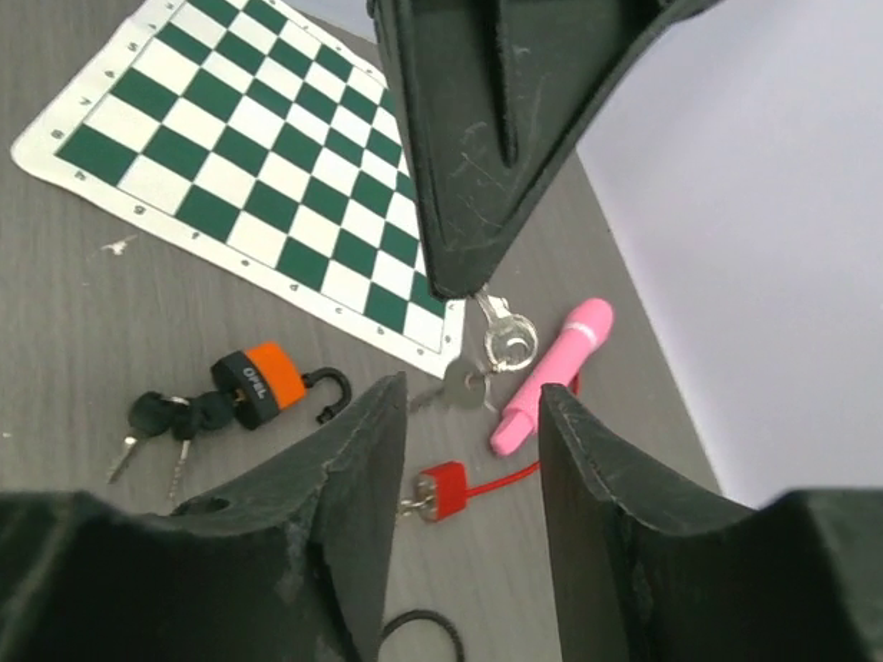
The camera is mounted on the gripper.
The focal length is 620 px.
From the jaws, how far left or right is the key at <152, 410>?
[1] left by 177 mm
[2] right by 177 mm
Answer: [1]
What's the approach distance from the fingertips to the key at <152, 410>?
[1] 94 mm
[2] 49 mm
[3] 182 mm
Answer: [1]
